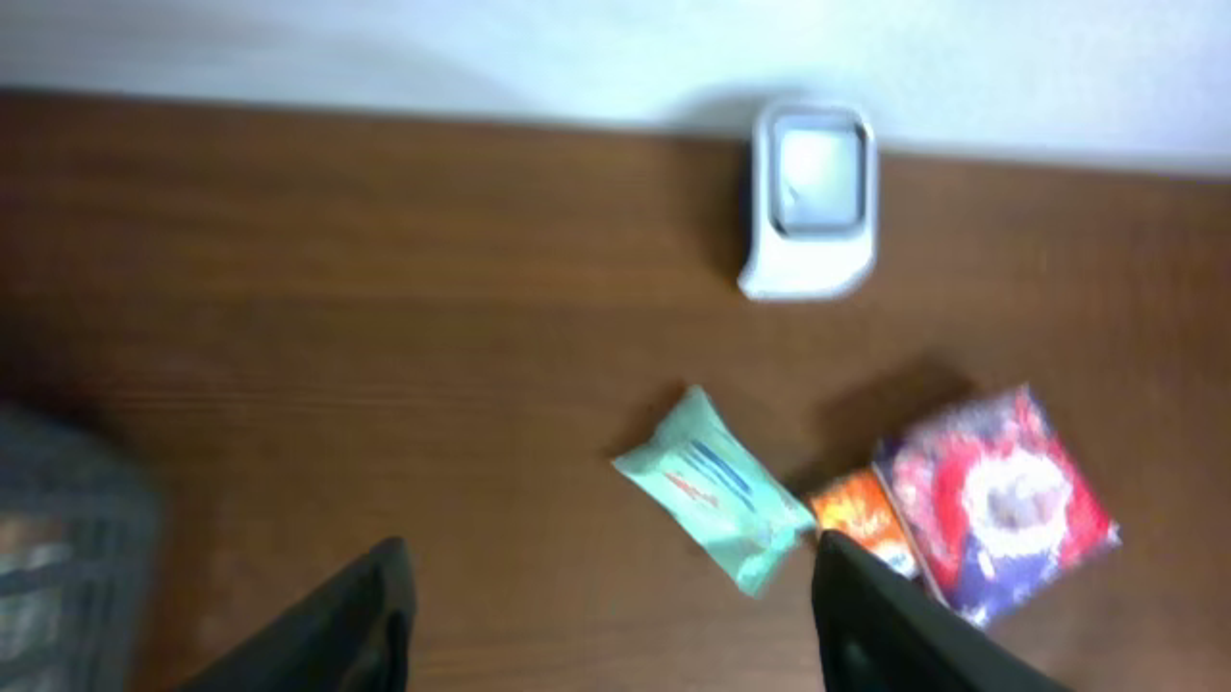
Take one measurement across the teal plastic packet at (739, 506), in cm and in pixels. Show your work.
Real size: about 12.1 cm
Endpoints: (658, 428), (788, 554)
Size in pixels = sqrt((788 - 658)^2 + (554 - 428)^2) = 181 px
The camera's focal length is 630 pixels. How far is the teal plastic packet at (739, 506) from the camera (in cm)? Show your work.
Distance from the camera = focal length * real size / size in pixels = 630 * 12.1 / 181 = 42.1 cm
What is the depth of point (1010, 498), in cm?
42.3
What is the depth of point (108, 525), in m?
0.368
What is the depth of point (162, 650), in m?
0.384
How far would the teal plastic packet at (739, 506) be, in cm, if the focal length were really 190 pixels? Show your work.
Distance from the camera = focal length * real size / size in pixels = 190 * 12.1 / 181 = 12.7 cm
